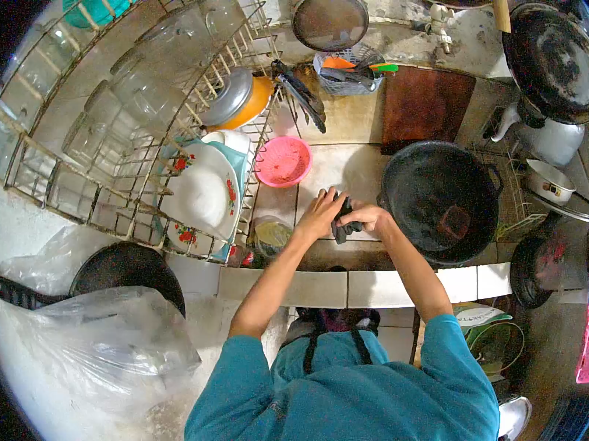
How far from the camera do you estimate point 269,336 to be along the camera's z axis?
3.873 ft

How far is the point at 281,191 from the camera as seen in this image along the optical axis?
2.833 ft

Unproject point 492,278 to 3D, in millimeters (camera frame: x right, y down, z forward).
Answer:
(583, 175, 462)

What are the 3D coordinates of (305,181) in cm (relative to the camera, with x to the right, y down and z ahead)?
(4.0, -15.0, 84.9)

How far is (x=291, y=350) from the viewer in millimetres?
548

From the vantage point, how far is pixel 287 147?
85.7 cm

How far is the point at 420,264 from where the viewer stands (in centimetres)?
38.3

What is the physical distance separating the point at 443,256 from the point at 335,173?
49.5cm

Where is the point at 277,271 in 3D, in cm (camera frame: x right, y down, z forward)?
(-3.2, 9.6, 41.9)

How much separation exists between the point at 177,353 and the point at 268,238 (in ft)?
1.720

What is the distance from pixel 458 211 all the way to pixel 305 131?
0.631m

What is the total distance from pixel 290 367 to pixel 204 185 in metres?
0.448

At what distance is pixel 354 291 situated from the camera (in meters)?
0.577

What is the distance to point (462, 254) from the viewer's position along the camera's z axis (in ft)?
1.906

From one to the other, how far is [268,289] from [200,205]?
20.7cm

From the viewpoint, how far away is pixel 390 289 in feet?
1.796

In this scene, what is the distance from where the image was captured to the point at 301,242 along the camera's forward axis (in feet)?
1.510

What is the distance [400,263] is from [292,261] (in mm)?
221
